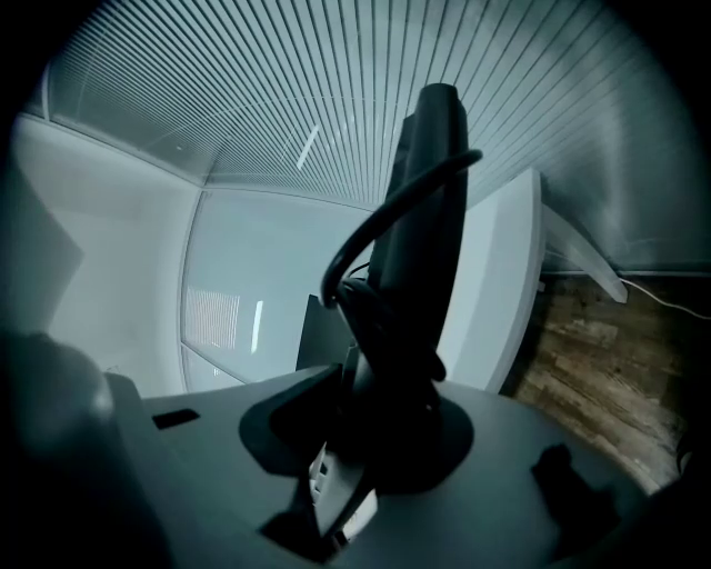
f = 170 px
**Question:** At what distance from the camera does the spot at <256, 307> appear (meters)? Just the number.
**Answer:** 0.926

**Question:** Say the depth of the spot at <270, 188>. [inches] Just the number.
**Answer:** 34.3

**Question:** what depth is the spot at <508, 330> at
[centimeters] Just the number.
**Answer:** 31.0

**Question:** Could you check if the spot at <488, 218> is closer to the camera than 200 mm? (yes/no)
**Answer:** no

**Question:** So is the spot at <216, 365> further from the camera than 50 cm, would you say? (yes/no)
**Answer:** yes

